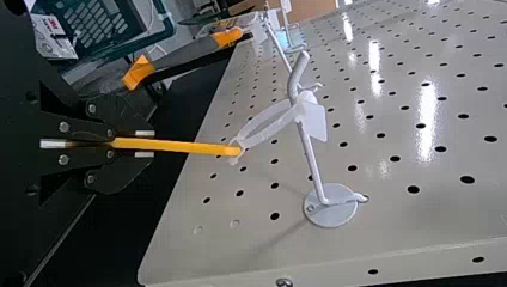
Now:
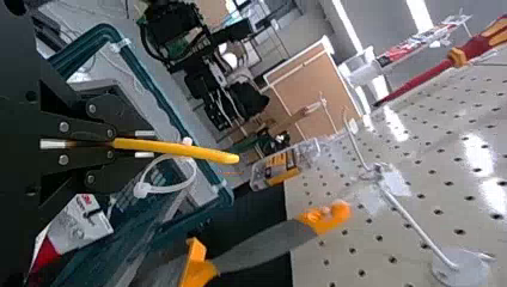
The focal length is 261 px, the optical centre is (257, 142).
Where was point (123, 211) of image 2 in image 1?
[87, 47]
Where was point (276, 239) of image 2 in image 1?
[193, 46]
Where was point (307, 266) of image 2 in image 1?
[224, 96]
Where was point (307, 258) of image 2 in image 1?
[226, 92]
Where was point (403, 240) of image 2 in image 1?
[286, 82]
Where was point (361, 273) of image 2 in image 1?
[254, 98]
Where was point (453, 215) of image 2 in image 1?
[322, 70]
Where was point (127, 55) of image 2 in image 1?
out of view
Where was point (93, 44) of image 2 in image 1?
out of view
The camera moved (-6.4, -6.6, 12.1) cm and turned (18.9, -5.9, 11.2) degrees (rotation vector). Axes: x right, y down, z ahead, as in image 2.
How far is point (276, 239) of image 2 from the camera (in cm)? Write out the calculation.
Match in image 1: (193, 46)
Lens distortion: small
Without the rotation = (193, 46) rotated by (-18.9, 5.9, -11.2) degrees = (216, 147)
Parallax in y = 147 - 239 = -92 px
Pixels from centre = 147 - 142 = 5 px
Depth = (focal length * move down - pixels from centre * move ahead) / parallax = (261 * (-6.6) - 5 * 12.1) / (-92) = (-1722.6 - 60.5) / (-92) = -1783.1 / (-92) = 19.4 cm
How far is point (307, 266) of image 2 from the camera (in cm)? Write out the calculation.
Match in image 1: (224, 96)
Lens distortion: small
Without the rotation = (224, 96) rotated by (-18.9, 5.9, -11.2) degrees = (251, 187)
Parallax in y = 187 - 266 = -79 px
Pixels from centre = 187 - 142 = 45 px
Depth = (focal length * move down - pixels from centre * move ahead) / parallax = (261 * (-6.6) - 45 * 12.1) / (-79) = (-1722.6 - 544.5) / (-79) = -2267.1 / (-79) = 28.7 cm
